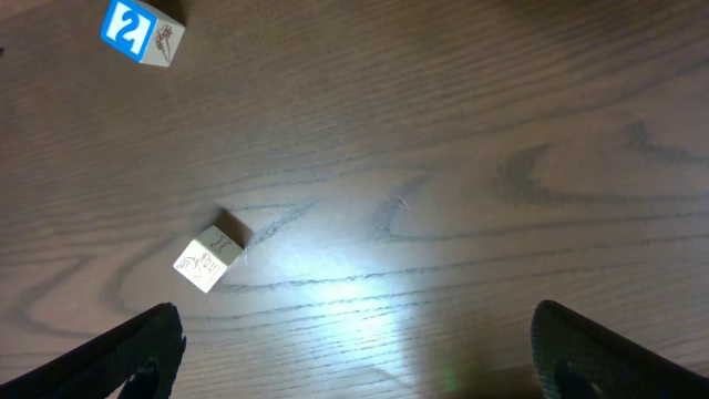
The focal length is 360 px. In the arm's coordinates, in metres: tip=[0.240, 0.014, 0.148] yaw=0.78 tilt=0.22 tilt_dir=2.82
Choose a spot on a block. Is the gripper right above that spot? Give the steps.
Block: pixel (144, 33)
Spot straight below the gripper: (376, 195)
Offset right in the image ≈ -0.138 m
Offset up in the image ≈ 0.102 m
Image right, in the arm's axes = (cos(yaw), sin(yaw)) = (cos(0.78), sin(0.78)) = (0.711, 0.703)
Image up, in the arm's axes = (-sin(yaw), cos(yaw)) = (-0.703, 0.711)
Move = offset right · image right + offset up · image up = -0.138 · (0.711, 0.703) + 0.102 · (-0.703, 0.711) = (-0.170, -0.024) m
Goal = tip + move = (0.240, 0.014) + (-0.170, -0.024) = (0.070, -0.010) m
Length of the move = √((-0.170)² + (-0.024)²) = 0.172 m
Lined up (within 0.02 m)? 0.172 ≥ 0.02, so no
